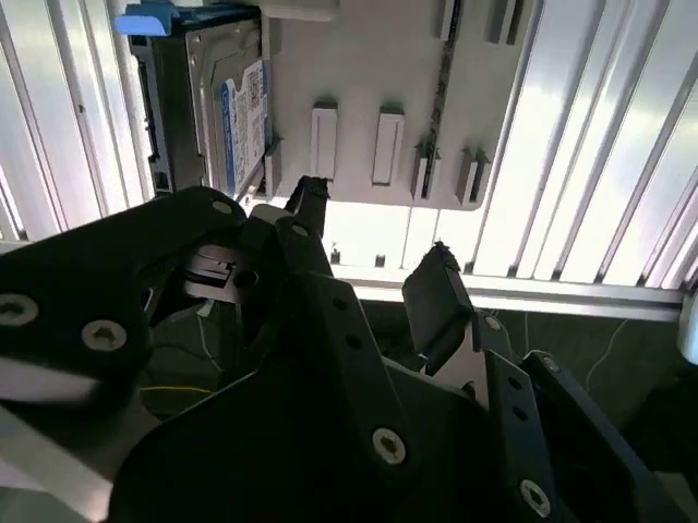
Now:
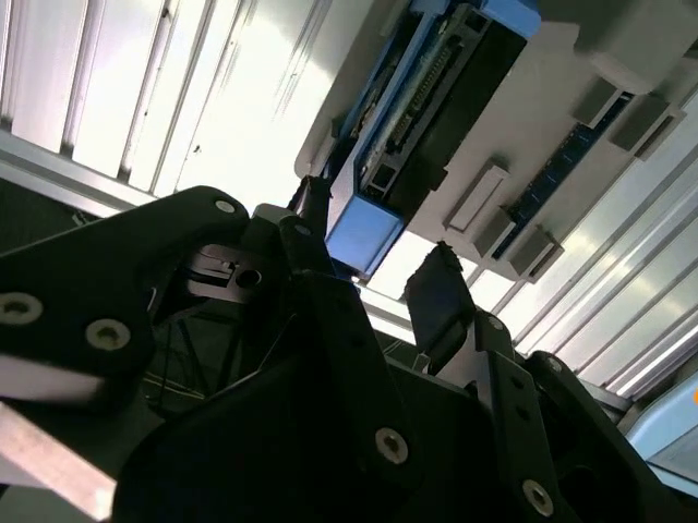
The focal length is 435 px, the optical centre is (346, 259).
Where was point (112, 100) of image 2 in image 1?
[77, 190]
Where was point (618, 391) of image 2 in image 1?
[663, 283]
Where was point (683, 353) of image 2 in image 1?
out of view
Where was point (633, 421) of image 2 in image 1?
[688, 315]
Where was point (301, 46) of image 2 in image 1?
hidden
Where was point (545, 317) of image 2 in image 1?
[531, 234]
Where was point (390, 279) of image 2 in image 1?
[358, 250]
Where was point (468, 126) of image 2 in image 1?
[191, 118]
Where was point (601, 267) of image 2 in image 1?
[562, 163]
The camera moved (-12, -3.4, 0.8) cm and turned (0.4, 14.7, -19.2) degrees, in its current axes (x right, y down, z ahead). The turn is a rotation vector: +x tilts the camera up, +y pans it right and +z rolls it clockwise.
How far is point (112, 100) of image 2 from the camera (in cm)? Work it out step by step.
Same point in image 1: (77, 190)
Lens distortion: small
Corrected for the turn = (77, 190) rotated by (-0.4, -14.7, 19.2) degrees = (-58, 54)
Disparity in x = -58 - 112 = -170 px
Pixels from centre = -58 - 346 = -404 px
Depth = (focal length · move right - pixels from centre · move ahead) / disparity = (435 · (-12) - (-404) · 0.8) / (-170) = (-5220 - (-323.2)) / (-170) = -4896.8 / (-170) = 28.8 cm
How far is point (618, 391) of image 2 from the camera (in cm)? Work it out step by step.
Same point in image 1: (663, 283)
Lens distortion: small
Corrected for the turn = (663, 283) rotated by (-0.4, -14.7, 19.2) degrees = (497, 356)
Disparity in x = 497 - 618 = -121 px
Pixels from centre = 497 - 346 = 151 px
Depth = (focal length · move right - pixels from centre · move ahead) / disparity = (435 · (-12) - 151 · 0.8) / (-121) = (-5220 - 120.8) / (-121) = -5340.8 / (-121) = 44.1 cm
